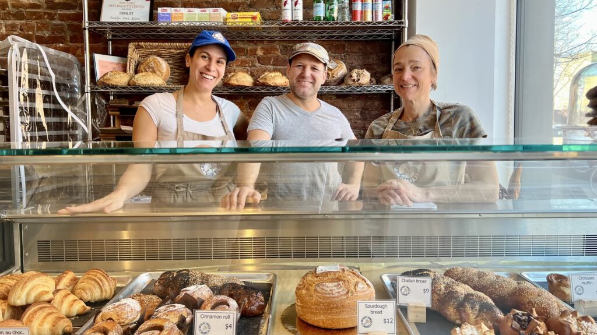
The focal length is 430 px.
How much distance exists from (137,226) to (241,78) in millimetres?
2370

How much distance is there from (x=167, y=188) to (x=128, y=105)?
9.05ft

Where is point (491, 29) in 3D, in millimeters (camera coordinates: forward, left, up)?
(3580, -1612, 1153)

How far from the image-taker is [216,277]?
134 centimetres

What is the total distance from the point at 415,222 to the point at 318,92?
2575mm

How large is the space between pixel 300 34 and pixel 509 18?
180 cm

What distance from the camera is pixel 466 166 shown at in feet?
4.06

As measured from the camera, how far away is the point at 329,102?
13.3 ft

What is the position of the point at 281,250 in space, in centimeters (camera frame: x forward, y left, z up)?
(147, 6, -29)

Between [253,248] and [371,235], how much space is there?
15.8 inches

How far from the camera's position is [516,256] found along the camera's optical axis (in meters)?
1.45

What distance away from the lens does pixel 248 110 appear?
160 inches

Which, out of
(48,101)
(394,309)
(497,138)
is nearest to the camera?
(394,309)

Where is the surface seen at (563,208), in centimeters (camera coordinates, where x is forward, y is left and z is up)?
(138, -85, -13)

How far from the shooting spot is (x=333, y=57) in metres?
4.01

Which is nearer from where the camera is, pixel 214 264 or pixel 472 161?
pixel 472 161

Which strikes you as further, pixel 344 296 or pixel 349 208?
pixel 349 208

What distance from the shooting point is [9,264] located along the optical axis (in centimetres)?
144

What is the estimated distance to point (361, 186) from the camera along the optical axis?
1345 millimetres

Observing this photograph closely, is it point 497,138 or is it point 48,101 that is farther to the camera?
point 48,101

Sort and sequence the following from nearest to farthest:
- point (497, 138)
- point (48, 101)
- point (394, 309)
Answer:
1. point (394, 309)
2. point (497, 138)
3. point (48, 101)

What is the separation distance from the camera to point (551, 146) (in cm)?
109

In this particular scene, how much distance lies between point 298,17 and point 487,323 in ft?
10.0
